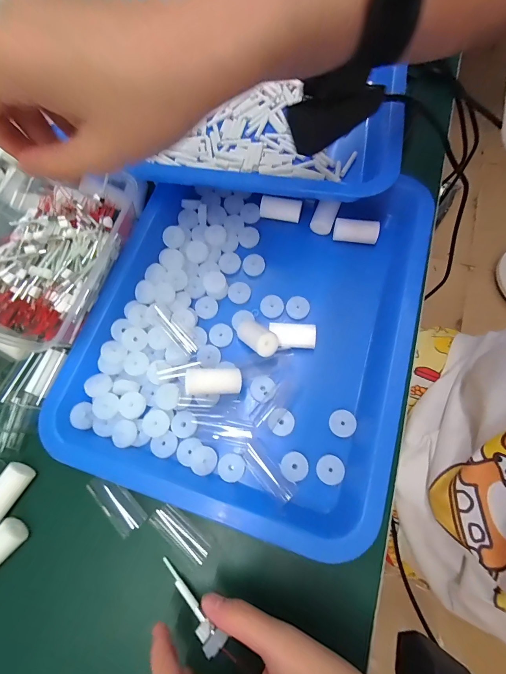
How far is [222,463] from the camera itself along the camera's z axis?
245 mm

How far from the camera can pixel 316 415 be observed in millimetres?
255

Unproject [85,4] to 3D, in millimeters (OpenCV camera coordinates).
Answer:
(-72, -142, 131)

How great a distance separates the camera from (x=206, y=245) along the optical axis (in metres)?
0.302

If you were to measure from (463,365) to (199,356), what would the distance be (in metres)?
0.344

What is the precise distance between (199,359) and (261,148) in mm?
216

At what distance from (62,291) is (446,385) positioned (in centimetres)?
43.7

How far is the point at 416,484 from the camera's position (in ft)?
1.201

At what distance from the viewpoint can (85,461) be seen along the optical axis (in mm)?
227

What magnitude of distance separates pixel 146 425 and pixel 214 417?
0.054m

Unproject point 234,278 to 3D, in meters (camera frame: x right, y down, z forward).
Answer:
(-0.018, -0.057, 0.300)

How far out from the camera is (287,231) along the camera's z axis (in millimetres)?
316

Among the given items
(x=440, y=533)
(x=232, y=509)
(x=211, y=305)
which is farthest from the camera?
(x=440, y=533)

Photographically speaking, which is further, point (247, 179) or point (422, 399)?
point (422, 399)

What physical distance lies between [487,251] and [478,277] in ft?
0.526

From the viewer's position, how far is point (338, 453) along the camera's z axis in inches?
9.58

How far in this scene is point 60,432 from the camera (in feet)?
0.776

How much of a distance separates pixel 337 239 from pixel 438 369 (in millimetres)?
235

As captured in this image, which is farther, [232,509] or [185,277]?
[185,277]

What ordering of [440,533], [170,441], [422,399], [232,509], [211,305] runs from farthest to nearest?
[422,399] > [440,533] > [211,305] > [170,441] > [232,509]

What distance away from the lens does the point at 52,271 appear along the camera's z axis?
27.1cm

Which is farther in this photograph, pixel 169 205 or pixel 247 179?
pixel 169 205

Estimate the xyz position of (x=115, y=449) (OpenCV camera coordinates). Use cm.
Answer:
(-10.9, 8.9, 24.4)
